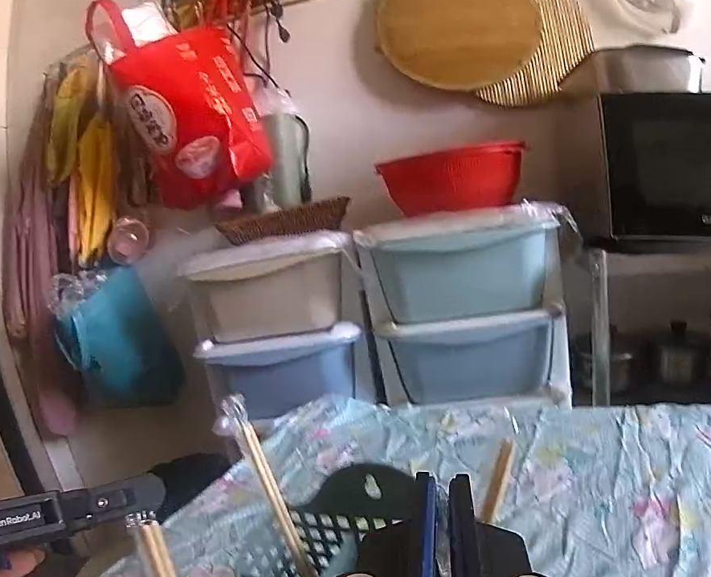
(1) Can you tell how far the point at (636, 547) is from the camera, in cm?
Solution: 35.2 cm
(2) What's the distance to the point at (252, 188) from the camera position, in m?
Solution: 1.124 m
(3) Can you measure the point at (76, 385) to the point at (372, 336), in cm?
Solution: 93.7 cm
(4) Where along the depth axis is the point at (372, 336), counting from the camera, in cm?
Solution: 92.6 cm
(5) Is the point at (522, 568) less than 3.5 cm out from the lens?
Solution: no
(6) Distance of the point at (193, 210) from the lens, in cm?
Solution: 120.5 cm
